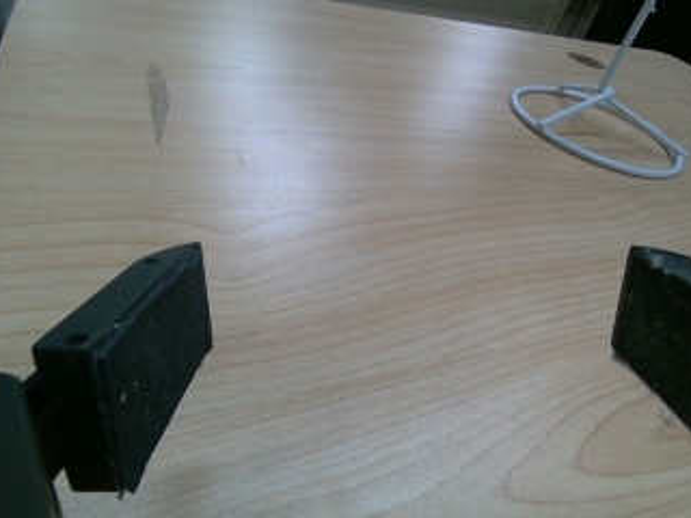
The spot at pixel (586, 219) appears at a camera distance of 25.0 cm.
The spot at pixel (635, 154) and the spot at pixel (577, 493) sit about 29.6 cm from each other.
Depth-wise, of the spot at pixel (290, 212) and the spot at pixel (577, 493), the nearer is the spot at pixel (577, 493).
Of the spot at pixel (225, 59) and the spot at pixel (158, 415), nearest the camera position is the spot at pixel (158, 415).
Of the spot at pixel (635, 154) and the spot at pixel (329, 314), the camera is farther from the spot at pixel (635, 154).
